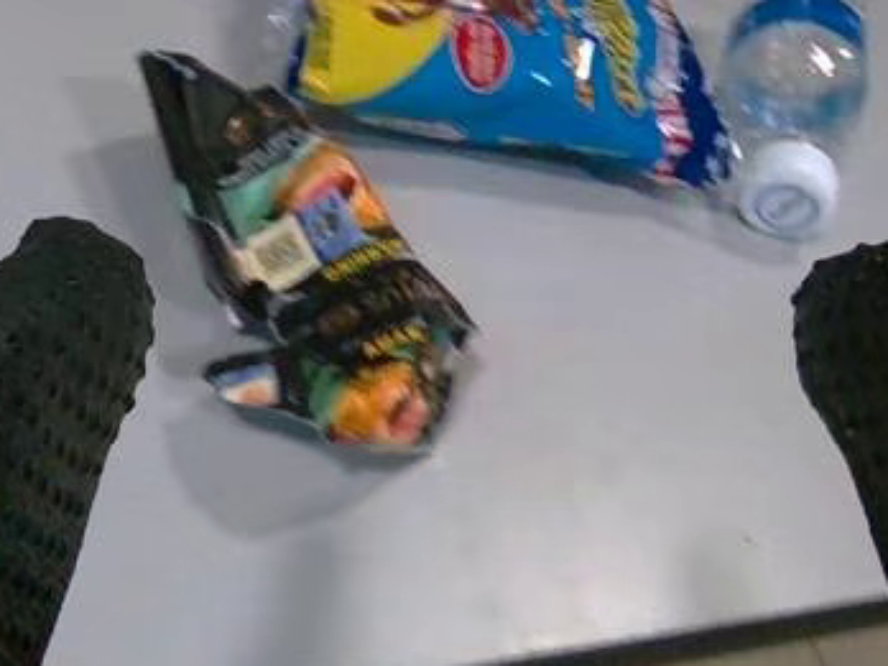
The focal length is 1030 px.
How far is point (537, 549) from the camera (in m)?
0.23
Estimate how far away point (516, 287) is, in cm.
29.1
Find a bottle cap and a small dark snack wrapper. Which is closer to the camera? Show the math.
Bottle cap: pixel (787, 179), depth ≈ 32.6 cm
Small dark snack wrapper: pixel (304, 256), depth ≈ 25.2 cm
Comparison: 25.2 < 32.6
Closer to the camera: small dark snack wrapper
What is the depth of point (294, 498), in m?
0.22
